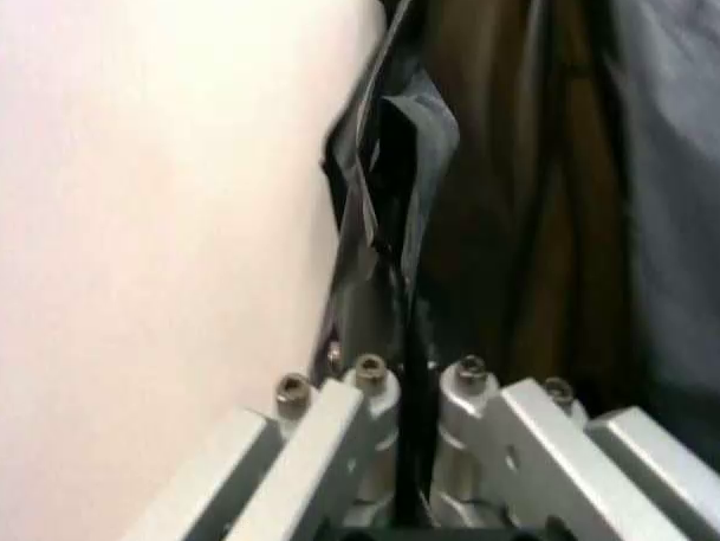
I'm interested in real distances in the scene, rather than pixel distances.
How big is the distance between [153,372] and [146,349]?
2.1 cm

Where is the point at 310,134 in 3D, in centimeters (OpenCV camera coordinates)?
(-6.1, -12.7, 48.0)

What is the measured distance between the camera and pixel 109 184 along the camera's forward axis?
39.6 cm

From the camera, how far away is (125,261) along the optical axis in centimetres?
40.8

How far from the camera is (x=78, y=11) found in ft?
1.23

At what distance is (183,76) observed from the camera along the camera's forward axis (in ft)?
1.37

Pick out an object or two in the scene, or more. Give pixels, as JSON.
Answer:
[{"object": "garbage bag", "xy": [396, 166]}]

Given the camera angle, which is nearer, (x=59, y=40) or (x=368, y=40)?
(x=59, y=40)

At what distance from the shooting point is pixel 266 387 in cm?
48.2

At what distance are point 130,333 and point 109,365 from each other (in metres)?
0.03

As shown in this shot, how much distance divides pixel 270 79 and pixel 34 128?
0.23 m

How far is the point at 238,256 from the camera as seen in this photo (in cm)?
45.6

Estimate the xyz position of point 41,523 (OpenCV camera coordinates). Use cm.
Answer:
(-32.7, 19.5, 39.5)

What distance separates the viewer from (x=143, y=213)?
411mm

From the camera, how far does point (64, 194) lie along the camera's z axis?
38.1 centimetres

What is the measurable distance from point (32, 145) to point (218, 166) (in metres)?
0.17
